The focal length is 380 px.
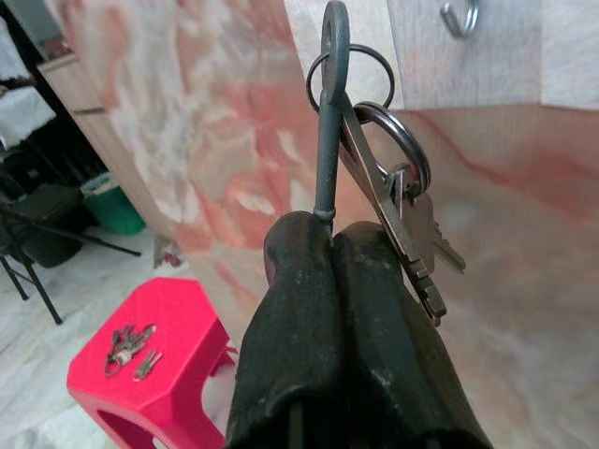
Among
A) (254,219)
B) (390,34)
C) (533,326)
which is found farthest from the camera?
(254,219)

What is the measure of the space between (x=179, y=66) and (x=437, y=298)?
159mm

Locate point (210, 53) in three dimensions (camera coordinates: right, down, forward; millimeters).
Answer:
(-40, -72, 163)

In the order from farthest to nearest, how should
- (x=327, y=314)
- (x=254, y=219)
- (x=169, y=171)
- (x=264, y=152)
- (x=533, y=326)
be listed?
1. (x=169, y=171)
2. (x=254, y=219)
3. (x=264, y=152)
4. (x=533, y=326)
5. (x=327, y=314)

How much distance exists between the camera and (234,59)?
0.515ft

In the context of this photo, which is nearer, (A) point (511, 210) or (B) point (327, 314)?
(B) point (327, 314)

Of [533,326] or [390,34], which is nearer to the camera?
[390,34]

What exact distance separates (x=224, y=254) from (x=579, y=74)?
0.204m

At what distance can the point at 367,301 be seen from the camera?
64 millimetres

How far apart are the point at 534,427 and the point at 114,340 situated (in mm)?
716

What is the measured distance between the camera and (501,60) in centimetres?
9.4

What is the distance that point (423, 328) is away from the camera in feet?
0.208

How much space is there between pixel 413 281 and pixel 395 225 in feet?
0.039

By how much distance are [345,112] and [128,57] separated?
0.528 feet

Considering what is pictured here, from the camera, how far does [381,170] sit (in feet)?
0.290

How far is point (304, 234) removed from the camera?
8.3cm

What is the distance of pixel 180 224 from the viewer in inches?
10.33

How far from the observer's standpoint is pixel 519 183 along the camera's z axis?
11.1 cm

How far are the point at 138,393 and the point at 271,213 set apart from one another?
0.542 m

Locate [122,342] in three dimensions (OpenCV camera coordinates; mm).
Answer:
(-330, 219, 691)

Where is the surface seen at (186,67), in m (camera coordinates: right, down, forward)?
(-0.054, -0.072, 0.176)

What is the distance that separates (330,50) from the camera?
81 mm

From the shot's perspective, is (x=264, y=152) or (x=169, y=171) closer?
(x=264, y=152)
